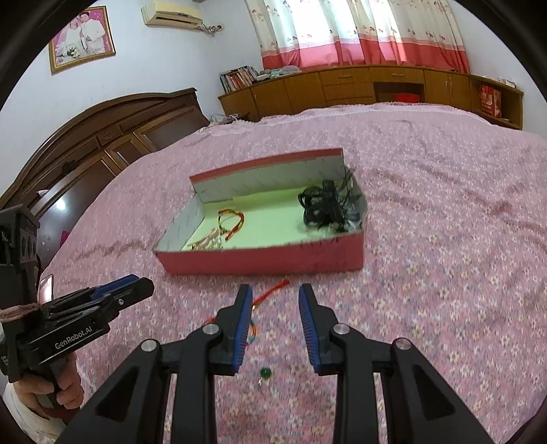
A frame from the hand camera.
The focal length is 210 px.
far object the surface at (328, 76) vs the surface at (104, 192): The surface at (328, 76).
camera depth of the surface at (157, 116): 120 centimetres.
sensor-to-surface at (264, 113) distance: 198 centimetres.
the surface at (435, 285) vs the surface at (414, 99) nearer: The surface at (435, 285).
the surface at (328, 76) to the surface at (435, 285) straight line: 218 centimetres.
the surface at (360, 275) depth from viewpoint: 20 centimetres.
the surface at (360, 275) to the surface at (414, 99) dist: 234 centimetres.
estimated 3D distance, the surface at (104, 192) to the surface at (264, 113): 187 centimetres.
